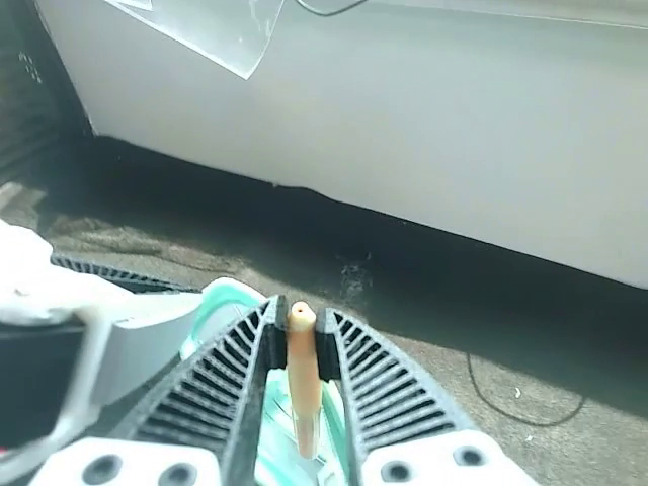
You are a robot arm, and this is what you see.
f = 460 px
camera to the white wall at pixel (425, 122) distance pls Roughly 43.8 centimeters
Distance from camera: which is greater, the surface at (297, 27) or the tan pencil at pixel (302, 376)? The surface at (297, 27)
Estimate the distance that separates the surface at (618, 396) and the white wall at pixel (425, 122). Roughly 28.4 centimeters
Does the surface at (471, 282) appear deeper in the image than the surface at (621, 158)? Yes
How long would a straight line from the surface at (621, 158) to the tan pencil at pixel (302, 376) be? Roughly 35.7 centimeters
